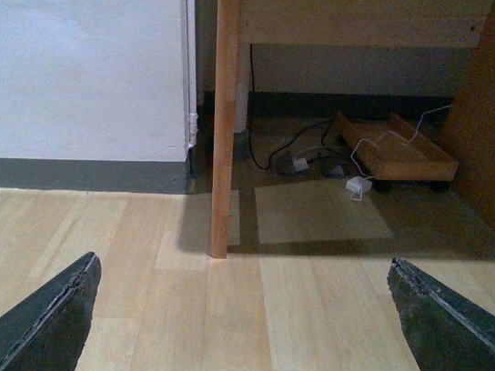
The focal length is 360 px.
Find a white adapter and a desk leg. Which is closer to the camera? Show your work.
White adapter: at (356, 185), depth ≈ 113.9 cm
Desk leg: at (225, 5), depth ≈ 62.1 cm
Depths: 62.1 < 113.9
Closer: desk leg
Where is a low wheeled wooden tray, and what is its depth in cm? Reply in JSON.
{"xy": [433, 160], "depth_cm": 116.6}
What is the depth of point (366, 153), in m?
1.222
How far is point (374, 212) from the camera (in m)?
1.050
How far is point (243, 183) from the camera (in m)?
1.179
